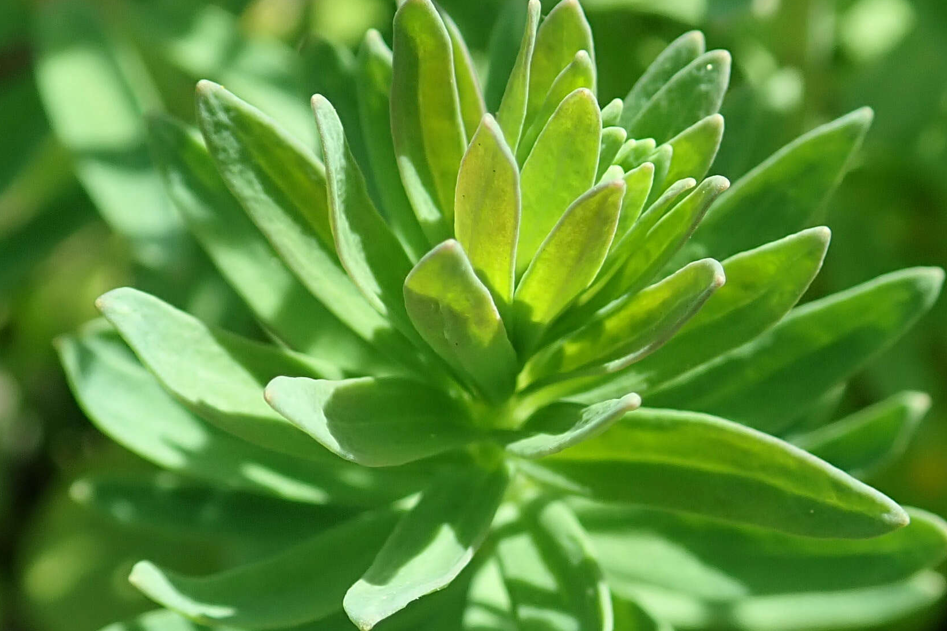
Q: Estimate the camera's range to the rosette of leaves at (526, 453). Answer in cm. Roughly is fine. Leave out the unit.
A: 16
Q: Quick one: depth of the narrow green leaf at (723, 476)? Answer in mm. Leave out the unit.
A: 159
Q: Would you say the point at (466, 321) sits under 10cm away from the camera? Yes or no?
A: no
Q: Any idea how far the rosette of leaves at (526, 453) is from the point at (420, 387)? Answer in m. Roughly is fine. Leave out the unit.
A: 0.01
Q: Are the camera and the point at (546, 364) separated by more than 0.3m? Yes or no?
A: no
